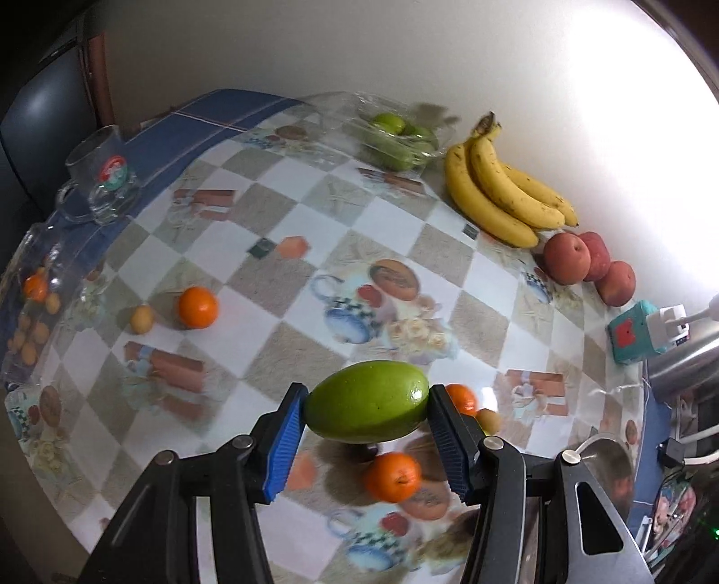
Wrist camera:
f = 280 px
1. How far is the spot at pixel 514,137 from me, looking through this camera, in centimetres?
31.7
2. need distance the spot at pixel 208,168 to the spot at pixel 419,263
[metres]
0.300
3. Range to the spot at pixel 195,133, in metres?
0.328
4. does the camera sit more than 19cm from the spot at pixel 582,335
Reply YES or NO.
YES.
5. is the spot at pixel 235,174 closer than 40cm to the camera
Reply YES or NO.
YES.
